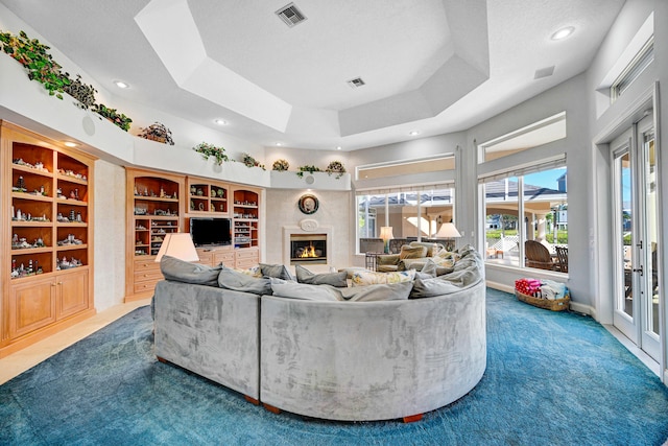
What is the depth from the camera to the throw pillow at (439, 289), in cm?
195.3
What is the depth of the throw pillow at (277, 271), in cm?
247.1
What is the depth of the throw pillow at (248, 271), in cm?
263.8
